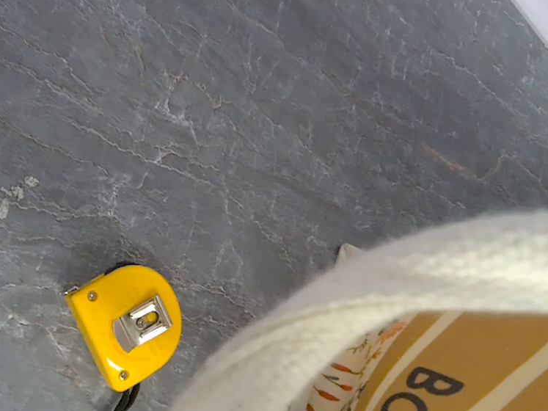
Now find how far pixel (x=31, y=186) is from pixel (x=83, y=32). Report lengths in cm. 9.4 cm
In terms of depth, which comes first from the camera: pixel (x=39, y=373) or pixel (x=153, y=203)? pixel (x=39, y=373)
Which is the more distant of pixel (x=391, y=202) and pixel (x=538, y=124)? pixel (x=538, y=124)
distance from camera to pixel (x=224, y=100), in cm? 34.0 cm
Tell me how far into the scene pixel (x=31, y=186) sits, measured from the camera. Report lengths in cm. 25.3 cm
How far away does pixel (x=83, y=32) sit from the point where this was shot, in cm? 28.6 cm
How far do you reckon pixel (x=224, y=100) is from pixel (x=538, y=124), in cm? 35.0 cm
